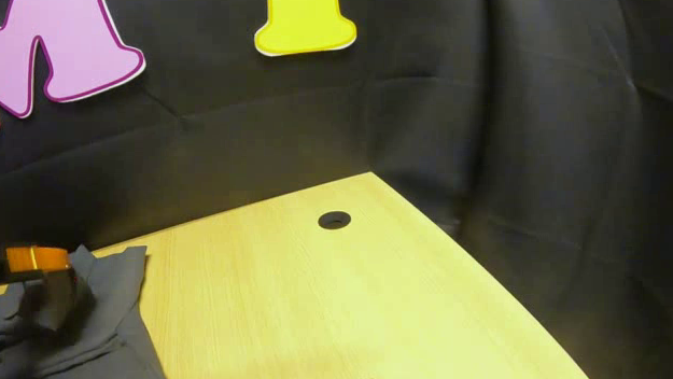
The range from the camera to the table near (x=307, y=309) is 39.2 centimeters.
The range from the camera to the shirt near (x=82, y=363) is 29.1 centimeters.
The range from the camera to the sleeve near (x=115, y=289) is 41.6 centimeters.
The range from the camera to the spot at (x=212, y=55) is 44.5 centimeters.
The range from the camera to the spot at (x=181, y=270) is 48.3 centimeters.
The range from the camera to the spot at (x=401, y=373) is 29.7 centimeters.
